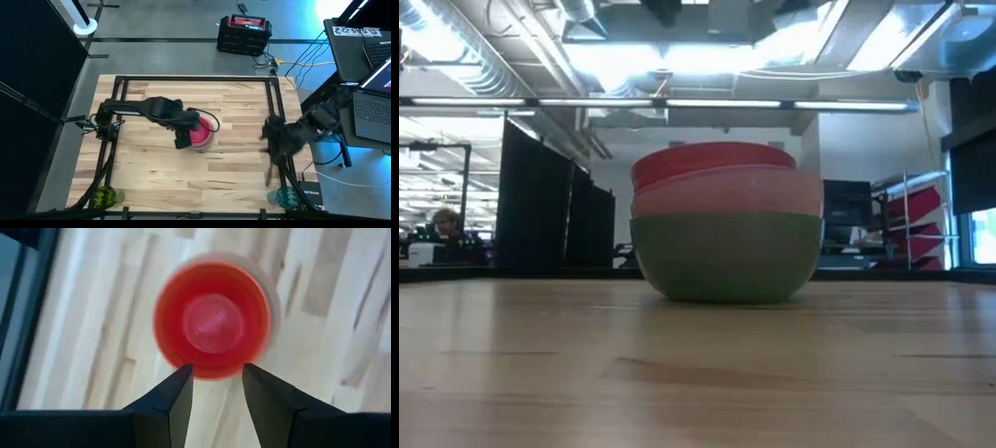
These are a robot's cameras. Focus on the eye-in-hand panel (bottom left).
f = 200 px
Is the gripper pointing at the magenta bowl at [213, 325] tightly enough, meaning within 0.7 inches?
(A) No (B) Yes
A
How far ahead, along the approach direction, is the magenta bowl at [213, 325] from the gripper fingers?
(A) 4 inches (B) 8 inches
B
